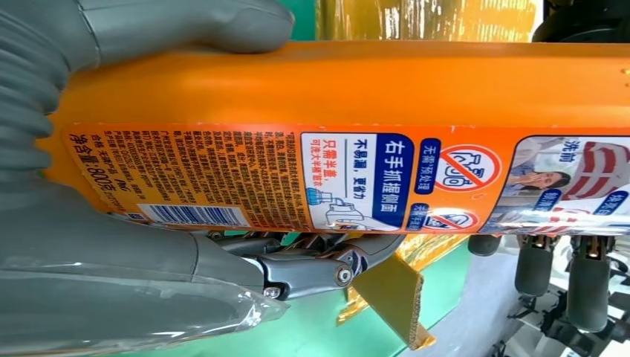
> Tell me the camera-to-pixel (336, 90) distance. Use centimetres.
8.5 centimeters
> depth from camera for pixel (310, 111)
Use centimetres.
8.6 centimeters
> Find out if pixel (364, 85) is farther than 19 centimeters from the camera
no
